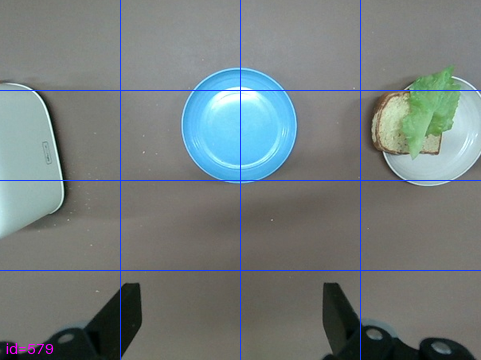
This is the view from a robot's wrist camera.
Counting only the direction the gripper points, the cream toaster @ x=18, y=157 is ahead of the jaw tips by 28.8 cm.
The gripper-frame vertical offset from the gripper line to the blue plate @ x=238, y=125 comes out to 11.3 cm up.
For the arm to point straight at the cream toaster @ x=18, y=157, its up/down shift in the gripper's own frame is 5.9 cm up.
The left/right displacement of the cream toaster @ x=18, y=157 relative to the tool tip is 33.2 cm left.
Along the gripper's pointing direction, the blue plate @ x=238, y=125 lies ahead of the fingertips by 39.7 cm.
